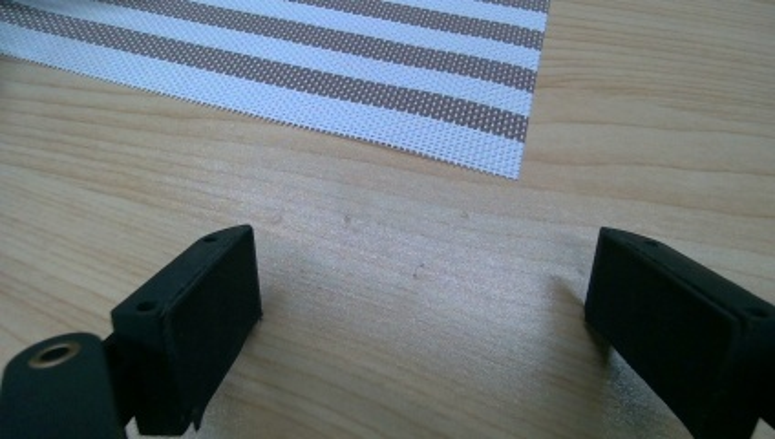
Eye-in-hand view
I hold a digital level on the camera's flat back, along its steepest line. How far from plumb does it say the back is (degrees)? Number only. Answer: 61
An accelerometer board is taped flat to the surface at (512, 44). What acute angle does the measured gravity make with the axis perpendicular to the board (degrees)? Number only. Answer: 1
